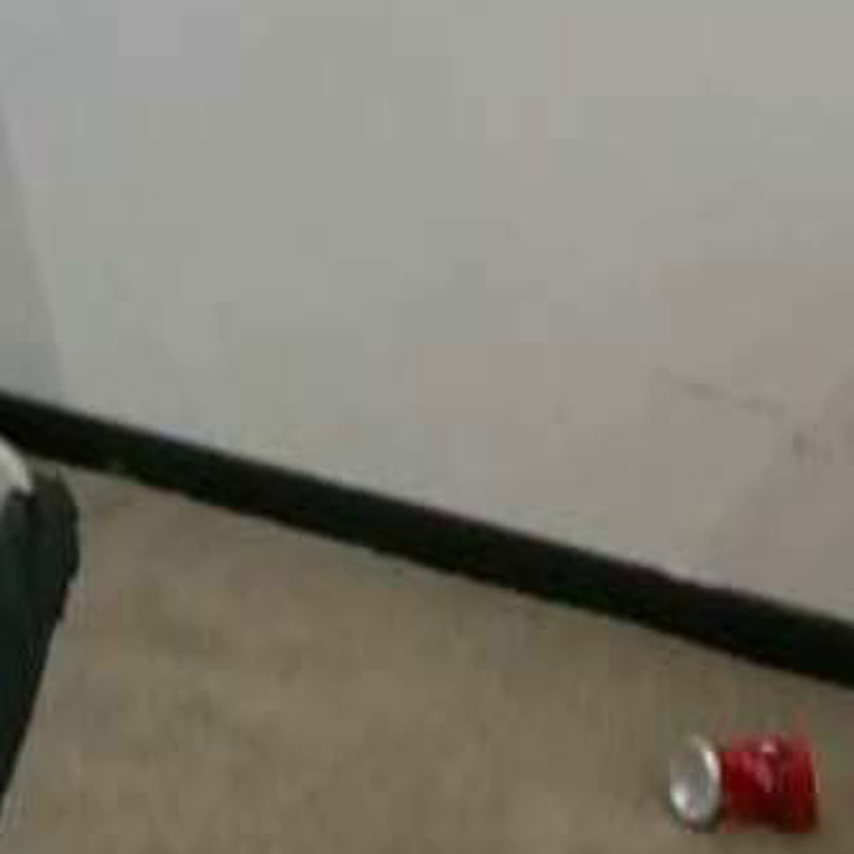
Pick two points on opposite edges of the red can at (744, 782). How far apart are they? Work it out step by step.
True span ≈ 12.0 cm
Edge pixels: (668, 782), (814, 782)
Span in pixels = 814 - 668 = 146 px
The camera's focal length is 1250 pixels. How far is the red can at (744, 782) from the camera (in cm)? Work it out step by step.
Distance from the camera = focal length × true span / span in pixels = 1250 × 12.0 / 146 = 102.7 cm
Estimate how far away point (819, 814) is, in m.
1.06
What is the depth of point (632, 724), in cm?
112.4
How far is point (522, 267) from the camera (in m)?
1.22
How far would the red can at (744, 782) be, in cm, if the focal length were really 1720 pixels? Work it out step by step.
Distance from the camera = focal length × true span / span in pixels = 1720 × 12.0 / 146 = 141.4 cm
